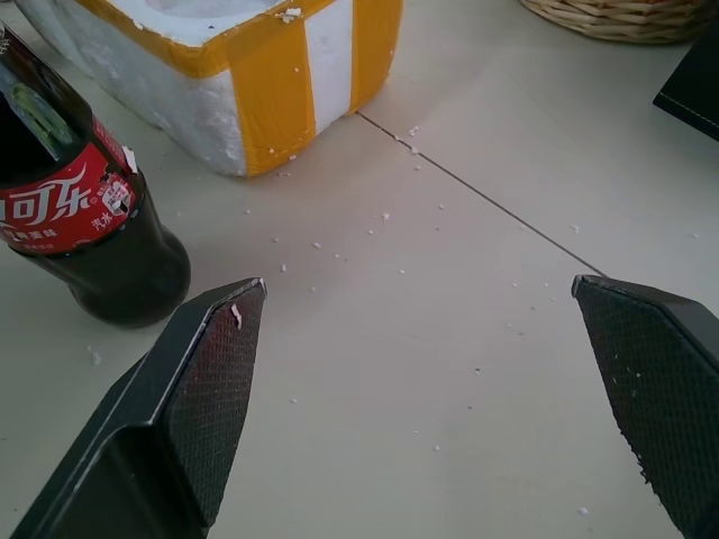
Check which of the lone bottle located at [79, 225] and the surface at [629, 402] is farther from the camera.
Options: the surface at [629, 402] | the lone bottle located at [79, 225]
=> the lone bottle located at [79, 225]
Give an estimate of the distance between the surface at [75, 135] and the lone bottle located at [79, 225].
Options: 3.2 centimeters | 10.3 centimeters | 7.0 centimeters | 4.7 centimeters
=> 3.2 centimeters
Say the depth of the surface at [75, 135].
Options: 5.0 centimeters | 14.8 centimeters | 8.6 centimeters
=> 14.8 centimeters
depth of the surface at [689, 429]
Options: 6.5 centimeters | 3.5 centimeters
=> 6.5 centimeters
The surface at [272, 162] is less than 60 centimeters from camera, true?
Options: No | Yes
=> Yes
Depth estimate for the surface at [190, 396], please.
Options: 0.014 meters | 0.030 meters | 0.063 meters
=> 0.063 meters
